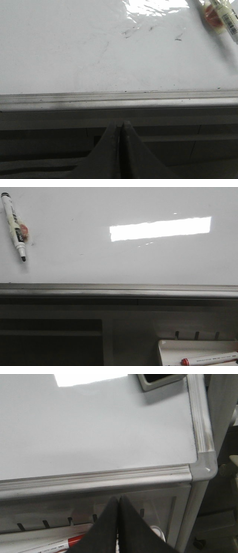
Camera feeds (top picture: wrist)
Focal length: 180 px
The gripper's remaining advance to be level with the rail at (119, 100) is 8.7 centimeters.
